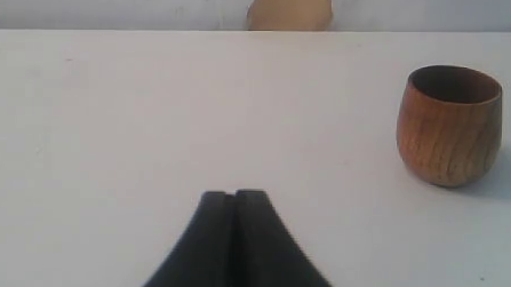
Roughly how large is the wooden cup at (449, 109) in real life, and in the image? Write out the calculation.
True span ≈ 9.7 cm
Opposite edges: (446, 186), (452, 65)
Apparent span = √((452 - 446)² + (186 - 65)²) = 121 px
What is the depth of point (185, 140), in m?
0.50
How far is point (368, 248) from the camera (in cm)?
37.8
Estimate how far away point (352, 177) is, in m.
0.45
